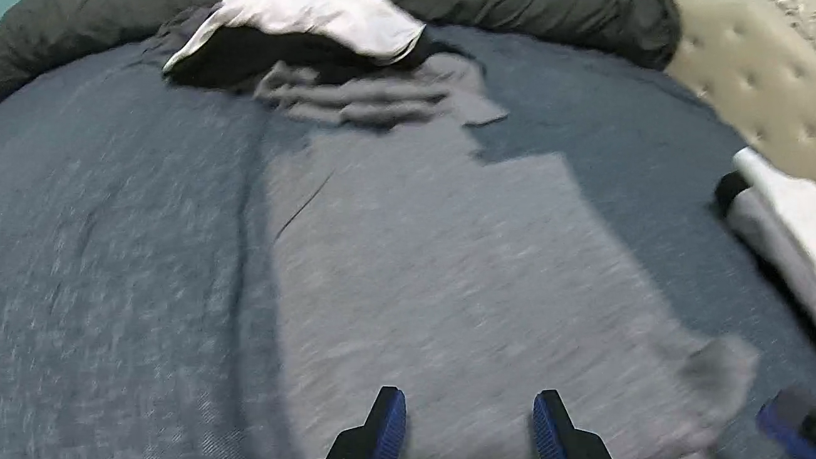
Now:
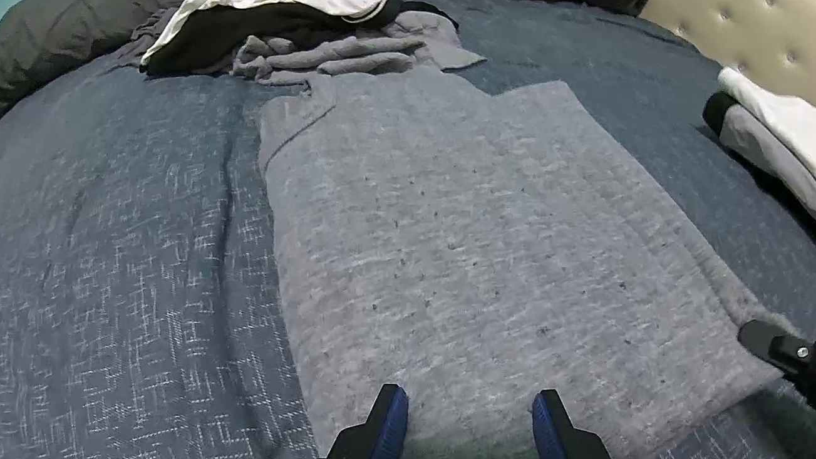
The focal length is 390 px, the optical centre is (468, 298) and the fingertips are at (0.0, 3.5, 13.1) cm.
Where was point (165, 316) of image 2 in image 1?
[178, 372]
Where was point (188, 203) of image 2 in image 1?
[202, 251]
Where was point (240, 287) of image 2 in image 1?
[251, 358]
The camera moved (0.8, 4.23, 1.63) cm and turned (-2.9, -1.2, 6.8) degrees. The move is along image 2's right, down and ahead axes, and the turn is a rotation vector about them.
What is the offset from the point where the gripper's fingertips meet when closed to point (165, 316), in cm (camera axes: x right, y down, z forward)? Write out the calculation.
In image 1: (178, 372)
Lens distortion: too large to triangulate
Estimated depth ~ 16.1 cm
Right of the camera ~ -16.2 cm
Down from the camera ~ 1.0 cm
Offset = (right, down, depth) - fingertips = (-16.2, 1.0, 16.1) - (0.0, 3.5, 13.1) = (-16.2, -2.5, 3.0) cm
If I closed now, would that point be between the fingertips? no
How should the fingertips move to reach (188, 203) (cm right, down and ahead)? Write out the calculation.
In image 1: (202, 251)
Lens distortion: too large to triangulate
Estimated depth ~ 20.7 cm
Right of the camera ~ -19.0 cm
Down from the camera ~ -6.4 cm
Offset = (right, down, depth) - fingertips = (-19.0, -6.4, 20.7) - (0.0, 3.5, 13.1) = (-19.0, -9.9, 7.6) cm
If I closed now, would that point be between the fingertips? no
